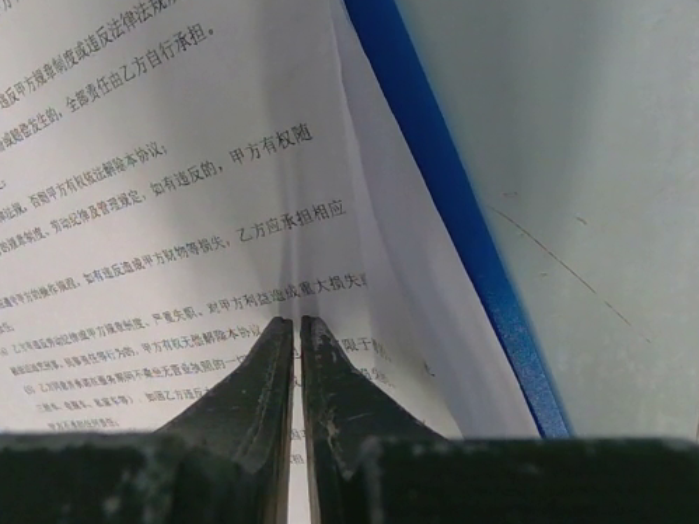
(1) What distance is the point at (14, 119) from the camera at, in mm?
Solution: Around 145 millimeters.
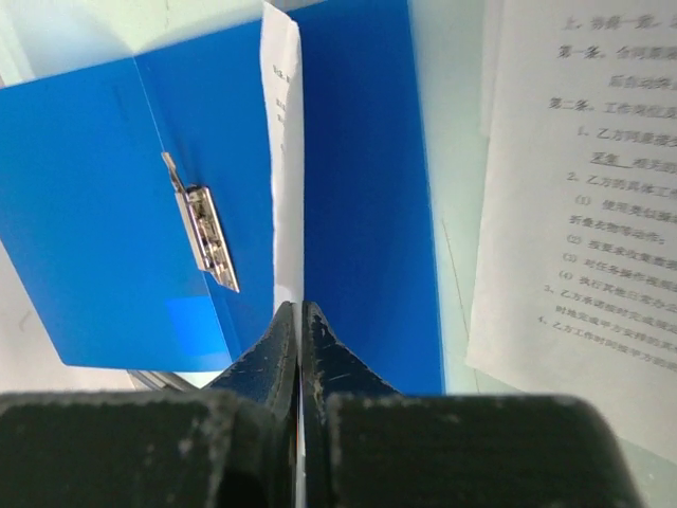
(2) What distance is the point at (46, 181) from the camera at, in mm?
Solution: Around 416 millimeters.
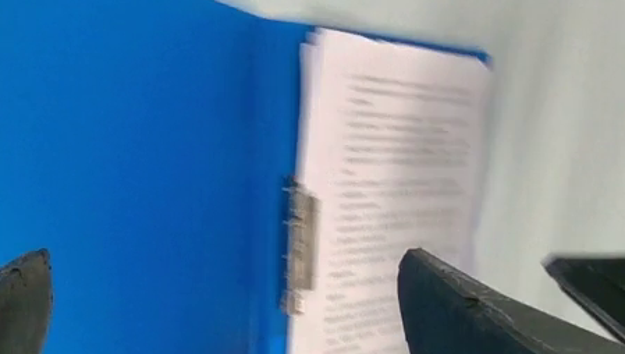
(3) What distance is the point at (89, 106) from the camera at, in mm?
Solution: Around 318 millimeters.
